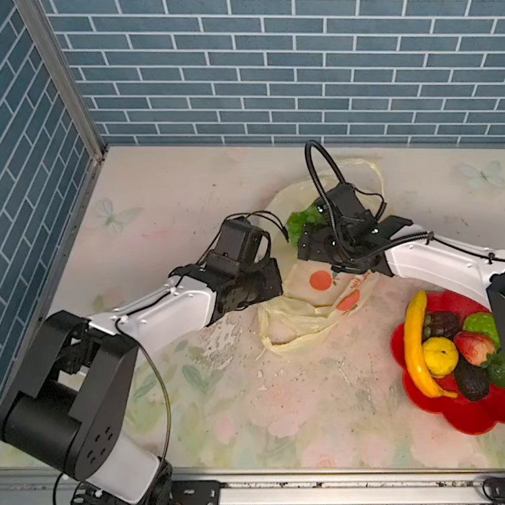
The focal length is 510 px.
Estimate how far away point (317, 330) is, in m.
0.904
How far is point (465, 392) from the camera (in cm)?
83.3
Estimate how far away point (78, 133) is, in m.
1.200
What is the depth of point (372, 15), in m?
1.000
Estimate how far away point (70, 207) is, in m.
1.165
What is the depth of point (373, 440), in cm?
82.2
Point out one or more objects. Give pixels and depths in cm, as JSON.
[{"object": "yellow lemon toy", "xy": [441, 355], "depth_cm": 84.4}, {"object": "yellow banana toy", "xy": [414, 320], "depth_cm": 87.2}]
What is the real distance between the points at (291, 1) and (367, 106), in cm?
31.1
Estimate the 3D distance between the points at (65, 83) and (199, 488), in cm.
84.5
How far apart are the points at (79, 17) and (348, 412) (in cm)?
89.6
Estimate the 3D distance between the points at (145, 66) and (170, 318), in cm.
70.4
